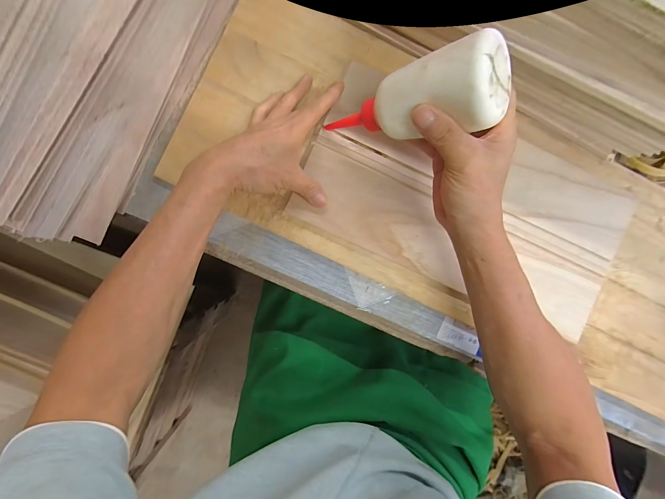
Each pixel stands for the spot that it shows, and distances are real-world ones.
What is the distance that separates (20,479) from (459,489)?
0.446 metres

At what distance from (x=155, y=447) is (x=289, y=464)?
0.739 m

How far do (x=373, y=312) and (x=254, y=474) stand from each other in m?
0.193

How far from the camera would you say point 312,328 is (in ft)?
1.417

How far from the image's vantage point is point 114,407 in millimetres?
223

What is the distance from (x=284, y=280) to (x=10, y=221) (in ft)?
0.778

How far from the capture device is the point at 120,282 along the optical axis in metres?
0.230

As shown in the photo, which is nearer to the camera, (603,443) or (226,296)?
(603,443)

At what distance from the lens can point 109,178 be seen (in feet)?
0.981

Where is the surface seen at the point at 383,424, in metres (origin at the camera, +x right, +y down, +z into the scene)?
(0.061, 0.209, 0.350)

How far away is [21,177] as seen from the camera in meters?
0.208

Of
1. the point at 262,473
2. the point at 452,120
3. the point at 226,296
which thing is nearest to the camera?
the point at 452,120

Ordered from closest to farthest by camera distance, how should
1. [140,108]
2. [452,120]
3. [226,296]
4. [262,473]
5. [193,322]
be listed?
[452,120] < [262,473] < [140,108] < [193,322] < [226,296]

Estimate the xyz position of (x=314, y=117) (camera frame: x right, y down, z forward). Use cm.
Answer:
(-1.8, -13.3, 29.7)

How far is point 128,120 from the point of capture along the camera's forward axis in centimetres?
29.2

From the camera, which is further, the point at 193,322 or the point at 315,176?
the point at 193,322

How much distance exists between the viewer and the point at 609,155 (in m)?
0.353

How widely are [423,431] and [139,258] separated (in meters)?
0.376

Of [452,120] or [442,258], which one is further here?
[442,258]

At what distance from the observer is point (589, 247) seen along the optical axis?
1.143ft

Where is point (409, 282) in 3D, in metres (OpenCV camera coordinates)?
(0.089, 0.038, 0.341)

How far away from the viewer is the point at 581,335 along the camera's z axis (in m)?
0.354

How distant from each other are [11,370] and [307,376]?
0.296m
